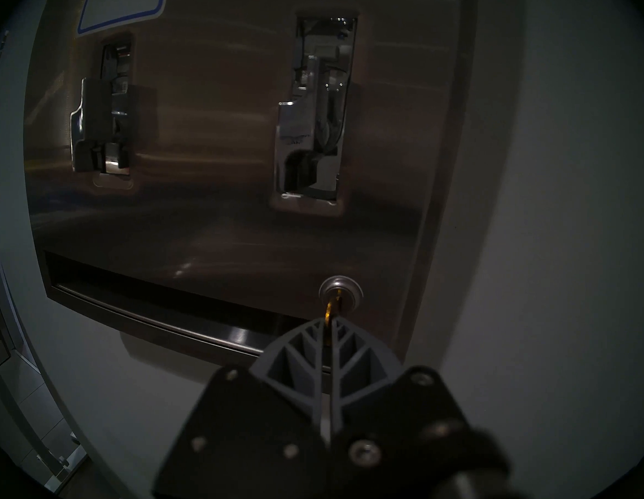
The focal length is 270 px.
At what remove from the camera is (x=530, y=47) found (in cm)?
12.3

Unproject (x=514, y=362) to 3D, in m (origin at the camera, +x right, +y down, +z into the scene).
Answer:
(0.149, 0.088, 0.184)

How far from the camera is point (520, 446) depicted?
205 mm

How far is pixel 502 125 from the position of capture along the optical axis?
5.60 inches

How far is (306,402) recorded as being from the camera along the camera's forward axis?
0.231 ft

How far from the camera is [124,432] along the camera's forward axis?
1.189ft

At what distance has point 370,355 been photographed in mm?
93

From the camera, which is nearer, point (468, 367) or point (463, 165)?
point (463, 165)

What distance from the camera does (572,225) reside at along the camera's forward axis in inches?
5.84

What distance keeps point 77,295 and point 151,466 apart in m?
0.410

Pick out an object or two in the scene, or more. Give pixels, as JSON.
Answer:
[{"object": "little round lock", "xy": [341, 285]}, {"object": "gold key", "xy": [330, 311]}]

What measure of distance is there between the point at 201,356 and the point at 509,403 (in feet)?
0.812

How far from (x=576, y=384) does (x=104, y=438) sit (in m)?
0.722

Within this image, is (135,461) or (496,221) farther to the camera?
(135,461)

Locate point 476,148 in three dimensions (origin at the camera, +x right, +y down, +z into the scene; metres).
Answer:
(0.092, -0.061, 0.150)

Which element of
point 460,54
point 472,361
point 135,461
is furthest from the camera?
point 135,461

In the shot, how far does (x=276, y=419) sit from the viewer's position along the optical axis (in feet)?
0.201

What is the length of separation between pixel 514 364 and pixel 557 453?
15.5 centimetres
